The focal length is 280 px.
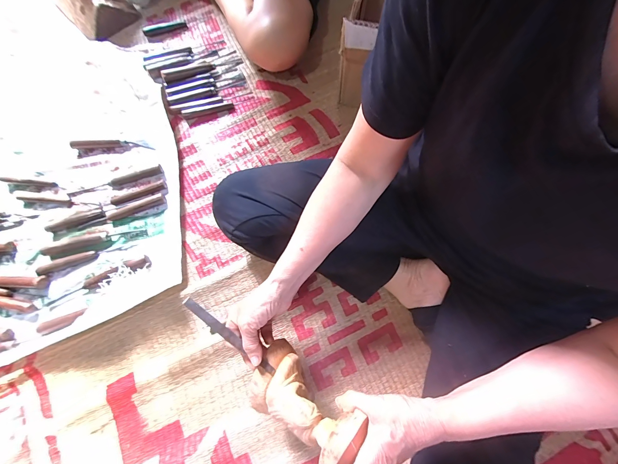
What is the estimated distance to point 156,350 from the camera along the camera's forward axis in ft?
1.587

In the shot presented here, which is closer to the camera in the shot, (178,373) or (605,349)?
(605,349)

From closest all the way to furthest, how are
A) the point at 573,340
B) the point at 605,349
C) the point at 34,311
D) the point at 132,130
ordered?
the point at 605,349
the point at 573,340
the point at 34,311
the point at 132,130

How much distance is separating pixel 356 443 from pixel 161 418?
347mm

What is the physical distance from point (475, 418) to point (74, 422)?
1.914ft

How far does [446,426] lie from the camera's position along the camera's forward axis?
0.291 metres

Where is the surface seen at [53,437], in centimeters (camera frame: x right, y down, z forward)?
(-40.8, 32.7, 44.6)

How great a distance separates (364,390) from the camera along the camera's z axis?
1.553 feet

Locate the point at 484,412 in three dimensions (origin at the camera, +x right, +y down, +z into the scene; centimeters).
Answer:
(18.0, 18.6, 28.8)

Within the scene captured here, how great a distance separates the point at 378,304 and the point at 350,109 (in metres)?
0.418

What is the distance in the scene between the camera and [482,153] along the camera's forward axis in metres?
0.213

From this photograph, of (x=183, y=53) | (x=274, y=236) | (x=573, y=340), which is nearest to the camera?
(x=573, y=340)

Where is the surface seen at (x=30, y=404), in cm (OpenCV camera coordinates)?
(-45.5, 28.1, 45.7)

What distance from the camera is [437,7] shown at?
0.554 ft

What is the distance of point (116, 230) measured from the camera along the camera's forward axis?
1.744ft

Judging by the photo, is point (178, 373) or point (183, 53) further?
point (183, 53)

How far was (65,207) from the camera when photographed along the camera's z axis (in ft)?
1.765

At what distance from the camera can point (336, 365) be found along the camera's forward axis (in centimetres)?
48.3

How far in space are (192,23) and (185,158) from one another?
35.3cm

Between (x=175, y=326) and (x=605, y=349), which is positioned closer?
(x=605, y=349)

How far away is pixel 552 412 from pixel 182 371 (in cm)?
49.3

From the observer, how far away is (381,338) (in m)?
0.492

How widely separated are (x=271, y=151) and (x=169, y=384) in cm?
46.8
